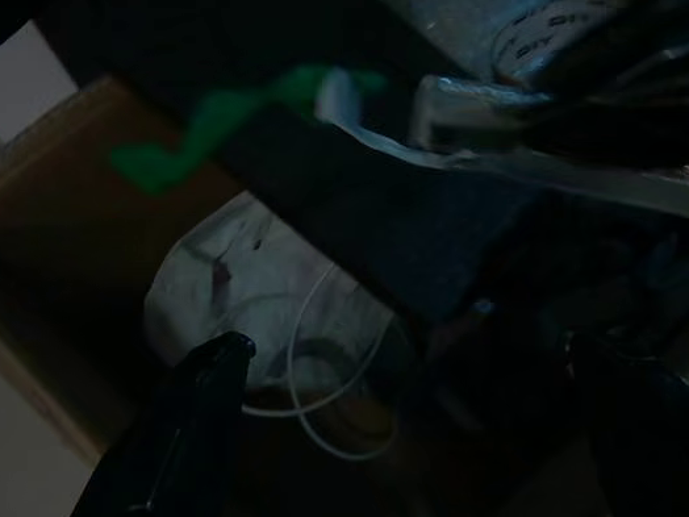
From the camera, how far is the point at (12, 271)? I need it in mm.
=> 325 mm
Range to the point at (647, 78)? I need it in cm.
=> 9.6 cm
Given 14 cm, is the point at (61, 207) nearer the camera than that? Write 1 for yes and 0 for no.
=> 0
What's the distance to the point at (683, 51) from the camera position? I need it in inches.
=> 3.6 in
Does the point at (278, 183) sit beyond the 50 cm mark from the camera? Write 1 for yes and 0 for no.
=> 0
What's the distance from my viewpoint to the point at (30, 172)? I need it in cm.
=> 30.3 cm
